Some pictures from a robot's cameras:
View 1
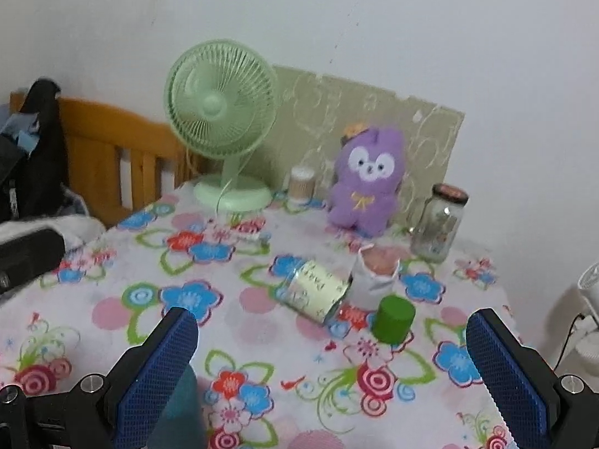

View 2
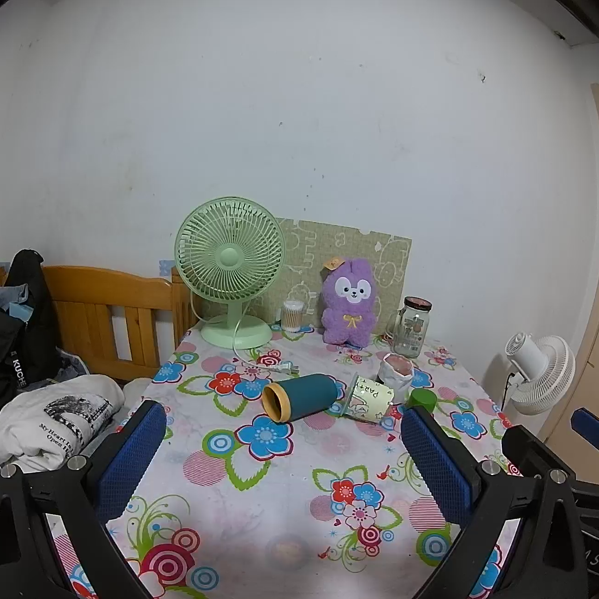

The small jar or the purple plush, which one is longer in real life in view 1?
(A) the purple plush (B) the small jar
A
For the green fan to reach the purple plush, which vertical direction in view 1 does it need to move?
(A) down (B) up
A
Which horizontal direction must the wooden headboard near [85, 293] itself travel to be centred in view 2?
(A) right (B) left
A
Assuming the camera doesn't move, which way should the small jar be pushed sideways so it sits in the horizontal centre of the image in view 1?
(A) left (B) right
A
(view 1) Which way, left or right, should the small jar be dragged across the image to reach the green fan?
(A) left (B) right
A
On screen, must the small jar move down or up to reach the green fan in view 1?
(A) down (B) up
B
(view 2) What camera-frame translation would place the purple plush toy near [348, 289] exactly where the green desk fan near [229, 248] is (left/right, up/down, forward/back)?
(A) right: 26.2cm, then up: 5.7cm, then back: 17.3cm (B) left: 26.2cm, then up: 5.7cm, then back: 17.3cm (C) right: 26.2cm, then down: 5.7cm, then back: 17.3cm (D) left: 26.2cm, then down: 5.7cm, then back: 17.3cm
B
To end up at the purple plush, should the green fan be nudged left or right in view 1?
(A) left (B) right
B
